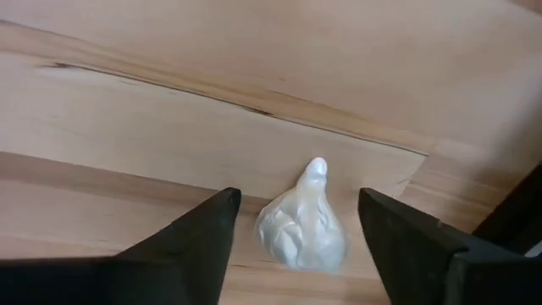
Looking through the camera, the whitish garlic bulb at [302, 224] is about 3.4 inches away.
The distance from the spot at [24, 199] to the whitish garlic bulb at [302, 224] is 3.9 inches.
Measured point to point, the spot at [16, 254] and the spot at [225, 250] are 3.7 inches apart.
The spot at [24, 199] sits 3.8 inches from the camera.
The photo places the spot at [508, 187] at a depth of 4.5 inches.
